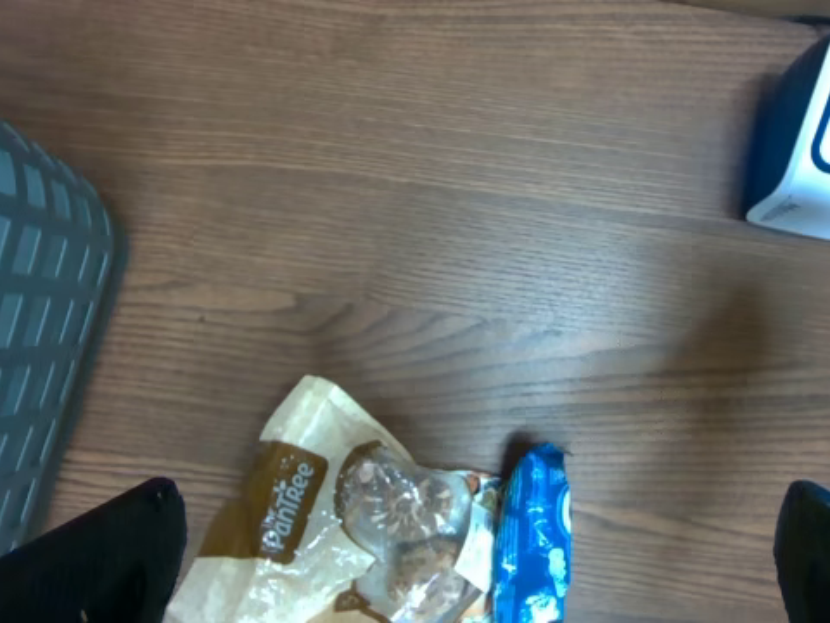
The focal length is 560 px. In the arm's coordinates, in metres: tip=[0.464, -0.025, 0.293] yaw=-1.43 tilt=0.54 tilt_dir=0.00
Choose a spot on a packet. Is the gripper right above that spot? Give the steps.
Packet: at (350, 542)
Spot straight below the gripper: (435, 394)
Error right in the picture ≈ -0.053 m
Error up in the picture ≈ -0.089 m
Picture right, in the arm's axes = (cos(yaw), sin(yaw)) = (cos(-1.43), sin(-1.43)) = (0.140, -0.990)
Picture up, in the arm's axes = (-sin(yaw), cos(yaw)) = (0.990, 0.140)
Move = error right × picture right + error up × picture up = -0.053 × (0.140, -0.990) + (-0.089) × (0.990, 0.140) = (-0.096, 0.040) m
Goal = tip + move = (0.464, -0.025) + (-0.096, 0.040) = (0.368, 0.015) m
Distance to move = √((-0.096)² + 0.040²) = 0.104 m
Lined up (within 0.02 m)? 0.104 ≥ 0.02, so no
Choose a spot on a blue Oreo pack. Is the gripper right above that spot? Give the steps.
Blue Oreo pack: at (533, 533)
Spot straight below the gripper: (435, 394)
Error right in the picture ≈ 0.061 m
Error up in the picture ≈ -0.083 m
Picture right, in the arm's axes = (cos(yaw), sin(yaw)) = (cos(-1.43), sin(-1.43)) = (0.140, -0.990)
Picture up, in the arm's axes = (-sin(yaw), cos(yaw)) = (0.990, 0.140)
Move = error right × picture right + error up × picture up = 0.061 × (0.140, -0.990) + (-0.083) × (0.990, 0.140) = (-0.074, -0.072) m
Goal = tip + move = (0.464, -0.025) + (-0.074, -0.072) = (0.390, -0.097) m
Distance to move = √((-0.074)² + (-0.072)²) = 0.103 m
Lined up (within 0.02 m)? 0.103 ≥ 0.02, so no
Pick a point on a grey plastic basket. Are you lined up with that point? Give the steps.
Grey plastic basket: at (23, 253)
Spot straight below the gripper: (435, 394)
Error right in the picture ≈ -0.207 m
Error up in the picture ≈ 0.076 m
Picture right, in the arm's axes = (cos(yaw), sin(yaw)) = (cos(-1.43), sin(-1.43)) = (0.140, -0.990)
Picture up, in the arm's axes = (-sin(yaw), cos(yaw)) = (0.990, 0.140)
Move = error right × picture right + error up × picture up = -0.207 × (0.140, -0.990) + 0.076 × (0.990, 0.140) = (0.046, 0.216) m
Goal = tip + move = (0.464, -0.025) + (0.046, 0.216) = (0.510, 0.191) m
Distance to move = √(0.046² + 0.216²) = 0.221 m
Lined up (within 0.02 m)? 0.221 ≥ 0.02, so no
